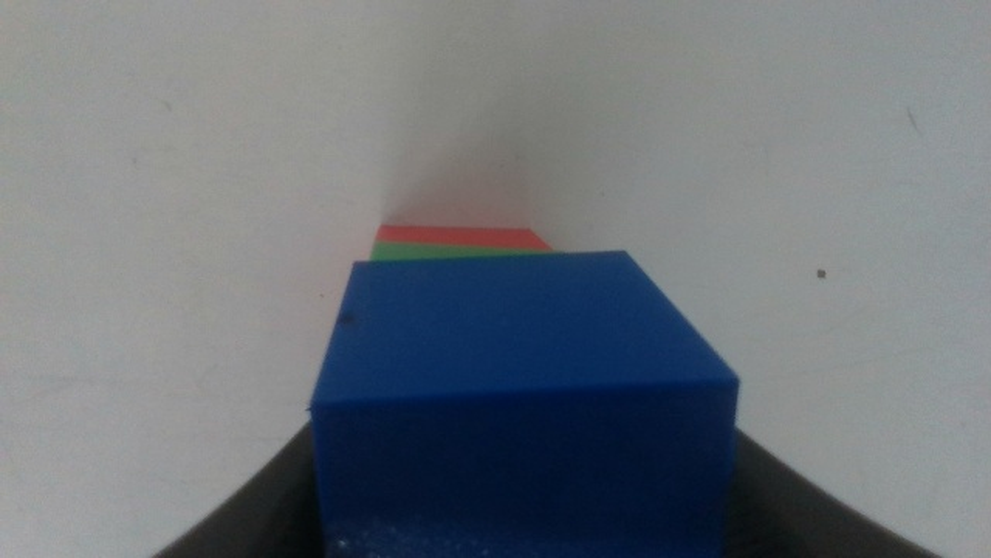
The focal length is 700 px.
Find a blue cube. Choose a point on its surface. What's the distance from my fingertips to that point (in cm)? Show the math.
Where the fingertips would meet: at (518, 462), depth ≈ 11.9 cm
Blue cube: at (524, 405), depth ≈ 9.8 cm
Ahead = object depth - fingertip depth = 9.8 - 11.9 = -2.1 cm
Right of the fingertips ≈ 0.0 cm
Down from the fingertips ≈ -1.4 cm
Straight-line distance = sqrt(ahead^2 + right^2 + down^2) = sqrt((-2.1)^2 + 0.0^2 + (-1.4)^2) = 2.5 cm
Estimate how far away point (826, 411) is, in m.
0.27
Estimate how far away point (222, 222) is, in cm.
21.4
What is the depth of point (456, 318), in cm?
12.5
